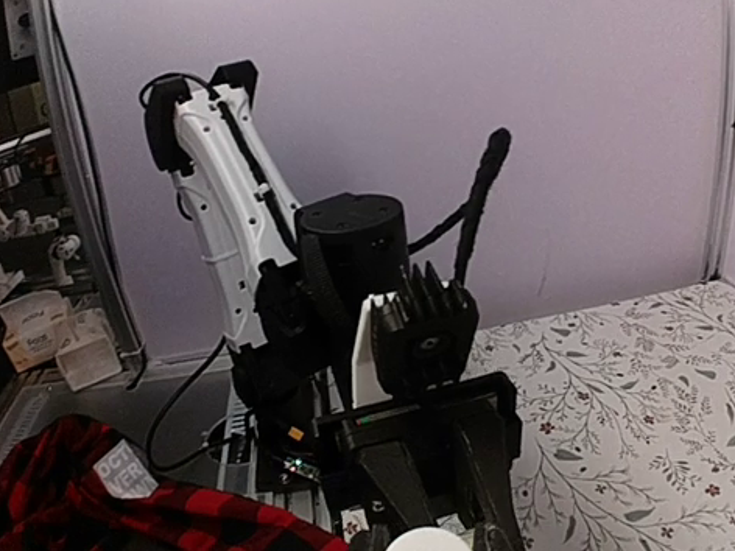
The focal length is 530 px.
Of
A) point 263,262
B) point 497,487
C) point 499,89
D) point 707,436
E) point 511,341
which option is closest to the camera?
point 497,487

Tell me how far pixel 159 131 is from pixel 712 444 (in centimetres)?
65.6

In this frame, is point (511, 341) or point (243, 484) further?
point (511, 341)

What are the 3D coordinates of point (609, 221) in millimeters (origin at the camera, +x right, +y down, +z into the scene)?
(398, -90, 810)

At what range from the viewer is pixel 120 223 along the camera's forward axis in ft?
2.362

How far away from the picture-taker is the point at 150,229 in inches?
28.72

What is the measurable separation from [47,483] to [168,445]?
175 mm

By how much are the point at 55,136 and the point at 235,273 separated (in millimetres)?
375

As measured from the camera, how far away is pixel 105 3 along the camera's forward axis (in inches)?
23.08

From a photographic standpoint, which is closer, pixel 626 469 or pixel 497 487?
pixel 497 487

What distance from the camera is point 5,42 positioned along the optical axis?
665 millimetres

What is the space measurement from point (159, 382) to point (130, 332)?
0.299ft

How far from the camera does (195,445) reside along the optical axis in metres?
0.627

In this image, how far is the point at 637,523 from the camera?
43.0 cm

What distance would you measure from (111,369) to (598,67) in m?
0.889

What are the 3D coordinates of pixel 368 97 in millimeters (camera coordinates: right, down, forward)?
(-2, -239, 688)

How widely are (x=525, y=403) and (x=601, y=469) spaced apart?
14.0 centimetres

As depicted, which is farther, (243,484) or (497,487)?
(243,484)

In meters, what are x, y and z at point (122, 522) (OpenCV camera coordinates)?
(-0.263, 0.255, 0.479)

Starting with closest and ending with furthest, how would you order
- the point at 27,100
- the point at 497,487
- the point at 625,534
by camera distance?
the point at 497,487 < the point at 625,534 < the point at 27,100

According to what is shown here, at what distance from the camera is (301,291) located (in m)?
0.353

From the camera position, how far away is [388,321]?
6.95 inches

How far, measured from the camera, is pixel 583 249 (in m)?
0.826
